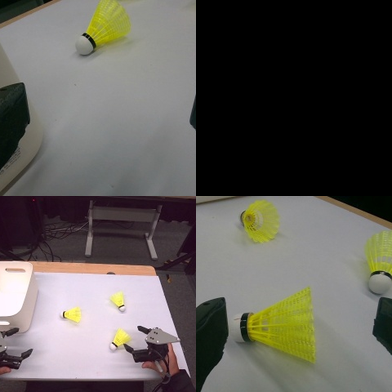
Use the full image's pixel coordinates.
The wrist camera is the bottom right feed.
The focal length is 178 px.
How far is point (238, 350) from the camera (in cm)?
16.4
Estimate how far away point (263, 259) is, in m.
0.264
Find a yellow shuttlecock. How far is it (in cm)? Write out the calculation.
Location: (285, 321)
Opposite edges: (244, 332), (313, 324)
Size in pixels = √((313 - 244)² + (332 - 324)²) = 69 px
Physical size ≈ 5.9 cm
Distance = focal length × physical size / size in pixels = 178 × 5.9 / 69 = 15.2 cm
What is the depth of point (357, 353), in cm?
17.2
